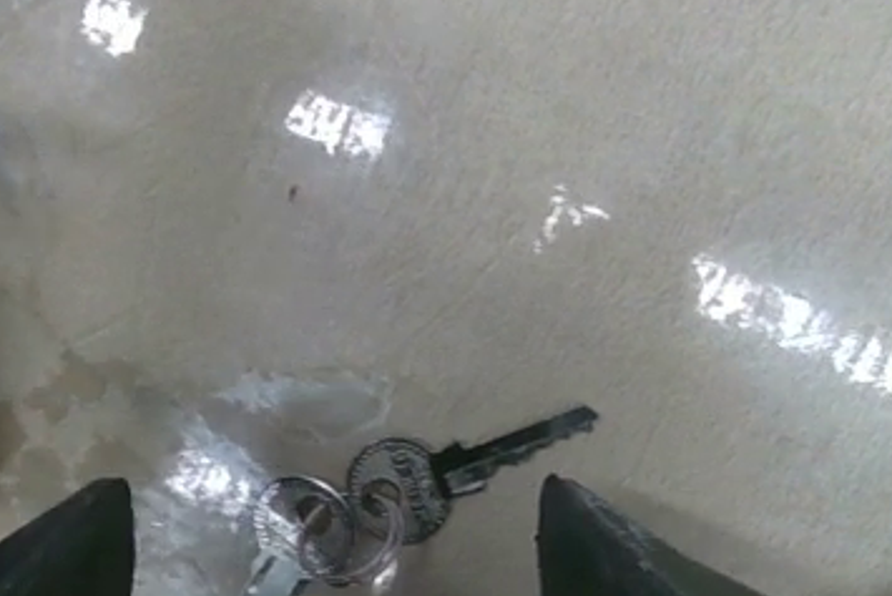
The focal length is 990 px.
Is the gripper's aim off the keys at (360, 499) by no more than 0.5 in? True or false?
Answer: false
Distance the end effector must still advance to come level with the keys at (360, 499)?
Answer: Around 15 mm to go.
